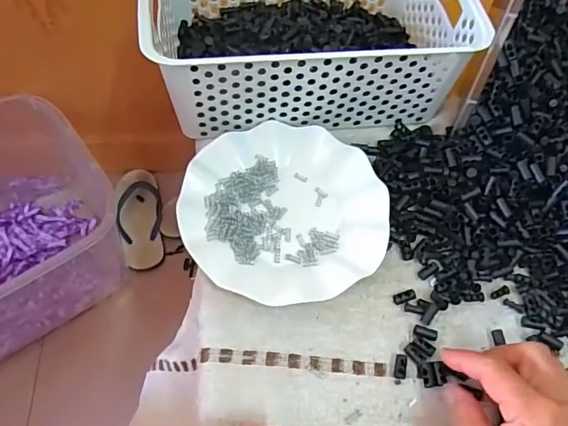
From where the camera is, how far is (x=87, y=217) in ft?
3.059

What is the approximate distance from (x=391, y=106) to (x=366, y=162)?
6.7 cm

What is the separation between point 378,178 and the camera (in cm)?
43.0

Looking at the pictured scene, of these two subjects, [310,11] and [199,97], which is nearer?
[199,97]

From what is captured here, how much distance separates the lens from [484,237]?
1.354ft

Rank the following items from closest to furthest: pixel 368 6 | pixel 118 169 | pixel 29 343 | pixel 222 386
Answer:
pixel 222 386 < pixel 368 6 < pixel 29 343 < pixel 118 169

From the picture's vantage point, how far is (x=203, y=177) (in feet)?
1.406

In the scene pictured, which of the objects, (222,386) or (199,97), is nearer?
(222,386)

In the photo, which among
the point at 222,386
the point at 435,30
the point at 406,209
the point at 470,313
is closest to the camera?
the point at 222,386

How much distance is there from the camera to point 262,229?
414mm

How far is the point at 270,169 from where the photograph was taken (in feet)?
1.471

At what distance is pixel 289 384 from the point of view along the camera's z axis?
0.354 meters

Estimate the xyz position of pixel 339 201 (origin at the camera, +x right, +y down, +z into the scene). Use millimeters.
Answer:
(52, -11, 436)

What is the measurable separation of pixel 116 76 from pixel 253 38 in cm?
44.7

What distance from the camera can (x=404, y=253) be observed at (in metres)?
0.416

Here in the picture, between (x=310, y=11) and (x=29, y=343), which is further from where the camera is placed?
(x=29, y=343)

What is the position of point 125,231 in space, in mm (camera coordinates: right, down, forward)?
(-316, 38, 923)

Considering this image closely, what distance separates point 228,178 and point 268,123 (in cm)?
7.1

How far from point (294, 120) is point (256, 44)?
0.260 ft

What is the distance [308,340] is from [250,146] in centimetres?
19.3

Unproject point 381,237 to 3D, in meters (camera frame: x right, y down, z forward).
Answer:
(0.085, 0.022, 0.402)

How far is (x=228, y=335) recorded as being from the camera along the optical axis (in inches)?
14.65

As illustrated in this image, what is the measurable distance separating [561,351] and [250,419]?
0.258 metres
